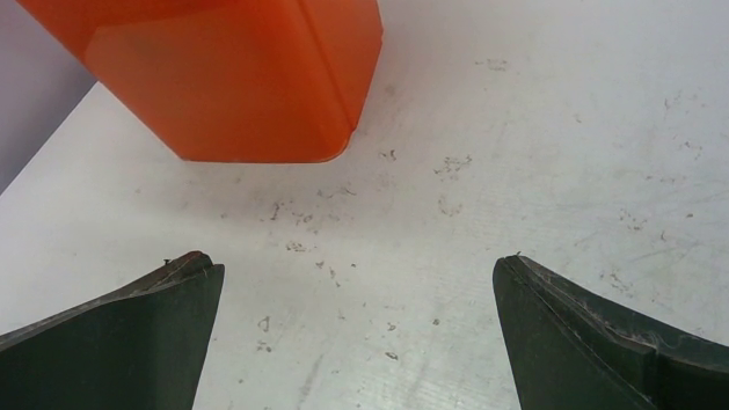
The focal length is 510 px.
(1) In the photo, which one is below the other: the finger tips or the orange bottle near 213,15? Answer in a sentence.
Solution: In the photo, the finger tips are below the orange bottle near 213,15.
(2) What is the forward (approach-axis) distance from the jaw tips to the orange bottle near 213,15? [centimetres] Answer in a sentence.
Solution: Moving straight along its axis, the tool tip reaches the level of the orange bottle near 213,15 after 27.8 centimetres.
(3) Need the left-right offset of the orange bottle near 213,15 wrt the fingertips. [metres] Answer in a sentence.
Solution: The left-right offset of the orange bottle near 213,15 with respect to the end effector is 0.114 metres left.
